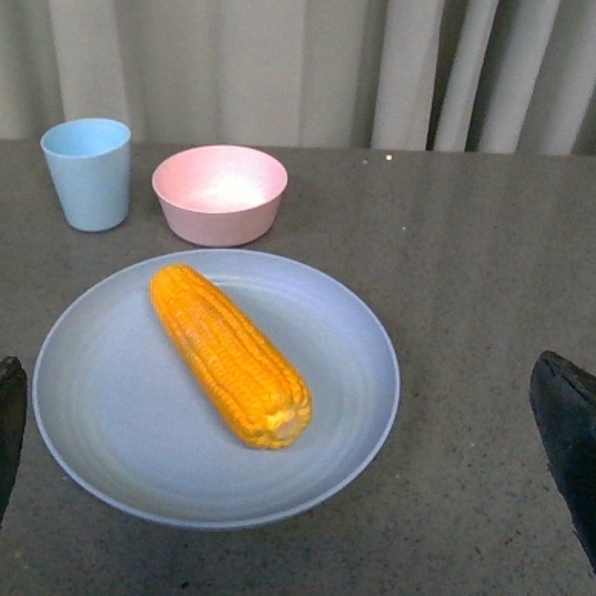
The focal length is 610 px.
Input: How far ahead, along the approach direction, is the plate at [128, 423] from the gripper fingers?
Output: Around 0.190 m to go.
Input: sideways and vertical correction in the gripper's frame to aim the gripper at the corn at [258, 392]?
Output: It's 0.010 m right and 0.175 m down.
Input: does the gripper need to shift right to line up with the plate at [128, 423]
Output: No
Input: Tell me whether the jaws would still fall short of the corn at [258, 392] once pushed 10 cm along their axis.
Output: Yes
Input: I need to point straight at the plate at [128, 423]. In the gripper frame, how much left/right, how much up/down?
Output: It's 0.068 m left and 0.218 m down.
